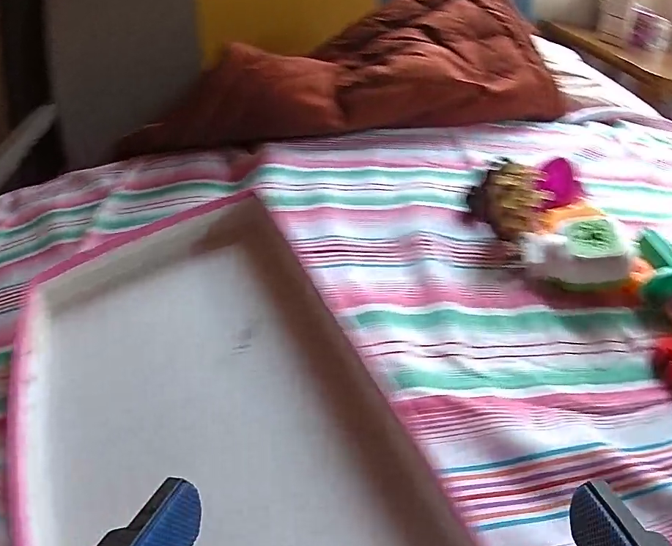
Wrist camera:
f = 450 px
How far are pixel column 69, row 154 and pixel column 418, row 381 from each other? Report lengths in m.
1.053 m.
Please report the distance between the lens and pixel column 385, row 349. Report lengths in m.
0.244 m.
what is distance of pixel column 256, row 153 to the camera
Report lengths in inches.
16.9 in.
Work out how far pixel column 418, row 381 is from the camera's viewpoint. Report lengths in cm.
22.6 cm.
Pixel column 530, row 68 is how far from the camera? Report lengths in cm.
49.8 cm.
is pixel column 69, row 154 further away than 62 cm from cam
Yes.
